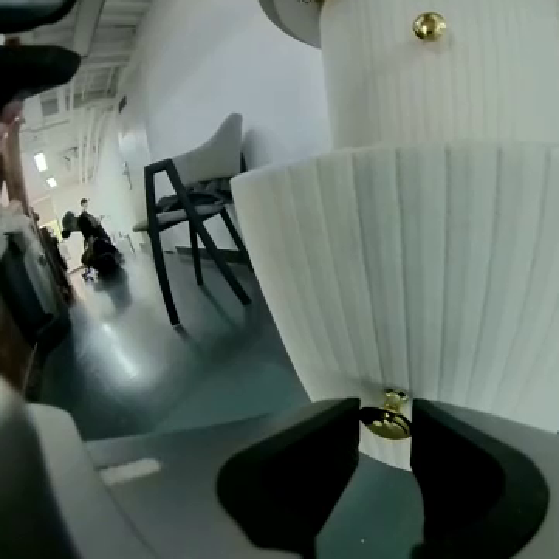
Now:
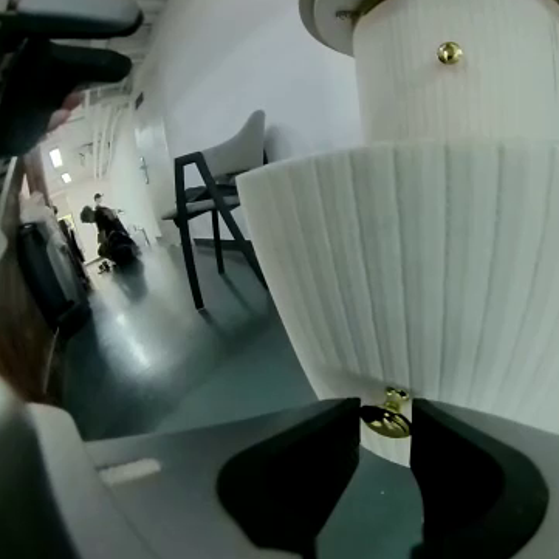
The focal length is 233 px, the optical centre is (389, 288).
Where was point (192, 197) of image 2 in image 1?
[166, 207]
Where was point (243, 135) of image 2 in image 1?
[218, 140]
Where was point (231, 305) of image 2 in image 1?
[210, 319]
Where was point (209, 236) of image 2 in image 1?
[189, 245]
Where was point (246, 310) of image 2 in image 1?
[227, 323]
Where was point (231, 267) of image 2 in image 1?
[210, 278]
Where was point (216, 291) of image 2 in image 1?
[195, 304]
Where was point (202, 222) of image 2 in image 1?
[181, 231]
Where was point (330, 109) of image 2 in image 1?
[310, 110]
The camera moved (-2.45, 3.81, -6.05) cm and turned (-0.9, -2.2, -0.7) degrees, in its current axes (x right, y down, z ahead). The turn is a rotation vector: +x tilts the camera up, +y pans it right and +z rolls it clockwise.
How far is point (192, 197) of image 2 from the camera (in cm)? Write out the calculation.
Same point in image 1: (166, 207)
Lens distortion: too large to triangulate
Estimated depth ≈ 79.7 cm
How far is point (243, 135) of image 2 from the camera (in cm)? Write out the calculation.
Same point in image 1: (218, 140)
Lens distortion: too large to triangulate
Estimated depth ≈ 73.1 cm
